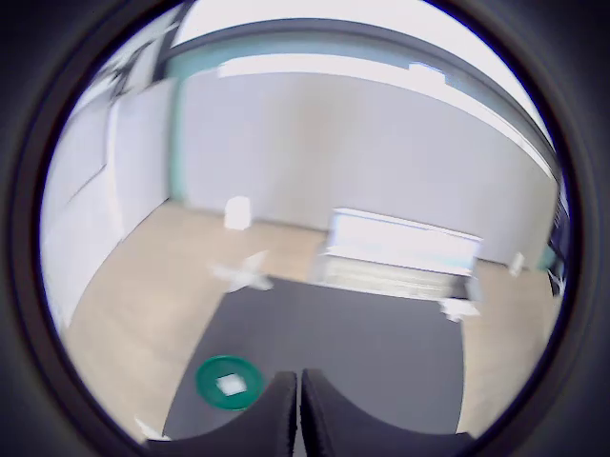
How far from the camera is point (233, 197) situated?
517 mm

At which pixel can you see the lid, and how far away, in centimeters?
[212,384], 26.0 centimeters

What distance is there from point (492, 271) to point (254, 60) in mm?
674

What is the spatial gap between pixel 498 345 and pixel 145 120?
0.853 m

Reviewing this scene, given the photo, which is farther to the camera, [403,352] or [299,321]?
[299,321]

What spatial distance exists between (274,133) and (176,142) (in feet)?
0.886

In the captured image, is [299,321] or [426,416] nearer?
[426,416]

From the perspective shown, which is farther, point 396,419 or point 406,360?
point 406,360

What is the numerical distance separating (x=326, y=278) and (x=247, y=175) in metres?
0.236

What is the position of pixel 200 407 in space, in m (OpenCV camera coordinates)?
(-0.132, 0.212, 0.224)

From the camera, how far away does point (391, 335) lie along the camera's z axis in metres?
0.348

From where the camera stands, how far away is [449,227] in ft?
1.479

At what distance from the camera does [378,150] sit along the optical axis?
0.412m

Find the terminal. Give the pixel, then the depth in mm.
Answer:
(232, 386), 264 mm

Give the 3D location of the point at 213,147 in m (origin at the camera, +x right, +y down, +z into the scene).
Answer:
(-0.181, -0.172, 0.466)

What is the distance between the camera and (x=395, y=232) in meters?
0.467

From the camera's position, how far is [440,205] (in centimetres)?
43.4

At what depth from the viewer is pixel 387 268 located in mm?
491

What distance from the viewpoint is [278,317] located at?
36.9 cm
